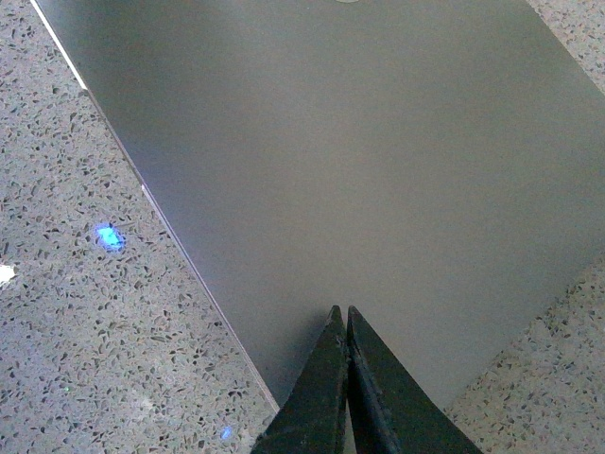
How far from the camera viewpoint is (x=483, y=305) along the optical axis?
127 mm

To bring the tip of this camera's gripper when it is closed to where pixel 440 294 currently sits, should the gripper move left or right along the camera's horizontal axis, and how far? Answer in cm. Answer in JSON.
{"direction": "right", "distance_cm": 3.6}

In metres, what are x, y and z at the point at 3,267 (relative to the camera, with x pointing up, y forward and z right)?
(-0.014, 0.151, -0.121)

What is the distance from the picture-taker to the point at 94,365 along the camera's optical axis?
0.480 feet

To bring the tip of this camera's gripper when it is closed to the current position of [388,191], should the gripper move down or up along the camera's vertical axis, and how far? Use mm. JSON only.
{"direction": "up", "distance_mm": 36}

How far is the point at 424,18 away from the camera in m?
0.155

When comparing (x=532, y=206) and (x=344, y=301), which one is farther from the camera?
(x=532, y=206)

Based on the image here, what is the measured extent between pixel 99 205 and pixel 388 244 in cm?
12.2

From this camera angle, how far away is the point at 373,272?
11.4cm

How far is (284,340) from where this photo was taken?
0.102 metres

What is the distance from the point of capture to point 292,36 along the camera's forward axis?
131 millimetres

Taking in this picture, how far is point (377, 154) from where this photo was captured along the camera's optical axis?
0.126m

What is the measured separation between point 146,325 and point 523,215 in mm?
153

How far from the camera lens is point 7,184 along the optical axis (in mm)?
158

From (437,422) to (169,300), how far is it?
0.394ft

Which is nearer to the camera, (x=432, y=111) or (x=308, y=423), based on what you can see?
(x=308, y=423)

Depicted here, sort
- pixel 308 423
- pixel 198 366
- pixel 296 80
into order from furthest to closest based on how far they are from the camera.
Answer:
pixel 198 366 → pixel 296 80 → pixel 308 423

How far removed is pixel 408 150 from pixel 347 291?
0.055m

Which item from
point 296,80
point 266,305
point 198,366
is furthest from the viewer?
point 198,366

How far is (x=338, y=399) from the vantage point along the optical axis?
67 millimetres

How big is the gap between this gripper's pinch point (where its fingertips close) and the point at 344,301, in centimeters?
1.0

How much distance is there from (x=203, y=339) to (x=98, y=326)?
4.2 centimetres

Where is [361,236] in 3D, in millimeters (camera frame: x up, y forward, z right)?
(-1, 116, 18)

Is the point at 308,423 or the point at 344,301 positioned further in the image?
the point at 344,301

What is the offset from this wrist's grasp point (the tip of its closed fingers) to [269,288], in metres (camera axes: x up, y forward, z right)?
(0.007, 0.005, -0.017)

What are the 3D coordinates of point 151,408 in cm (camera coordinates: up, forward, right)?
(-6.8, 14.5, -5.9)

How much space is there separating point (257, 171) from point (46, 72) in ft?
0.427
